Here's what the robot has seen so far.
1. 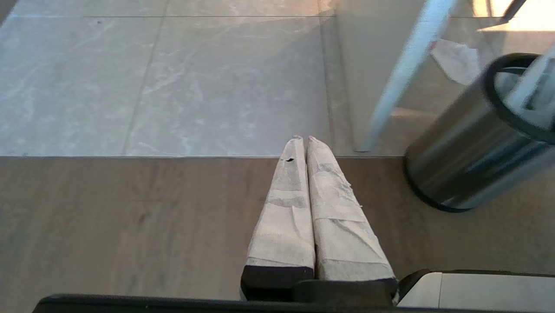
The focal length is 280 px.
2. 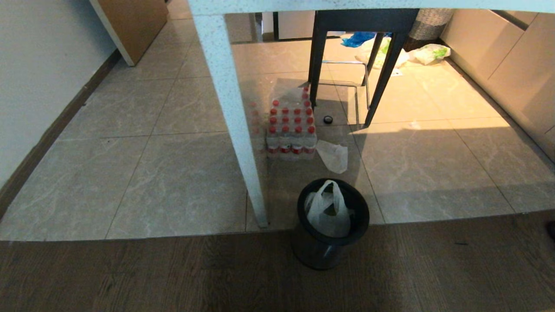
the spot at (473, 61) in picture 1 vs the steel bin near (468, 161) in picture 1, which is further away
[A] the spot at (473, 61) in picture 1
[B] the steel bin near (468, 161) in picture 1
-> A
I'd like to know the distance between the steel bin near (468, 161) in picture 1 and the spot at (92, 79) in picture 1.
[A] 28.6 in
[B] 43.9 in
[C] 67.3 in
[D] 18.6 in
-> B
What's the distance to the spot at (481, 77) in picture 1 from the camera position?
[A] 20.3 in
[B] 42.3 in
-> A
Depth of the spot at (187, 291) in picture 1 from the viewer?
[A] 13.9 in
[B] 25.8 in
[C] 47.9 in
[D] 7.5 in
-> B
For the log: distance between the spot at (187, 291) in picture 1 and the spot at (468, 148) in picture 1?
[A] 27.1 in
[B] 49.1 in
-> A
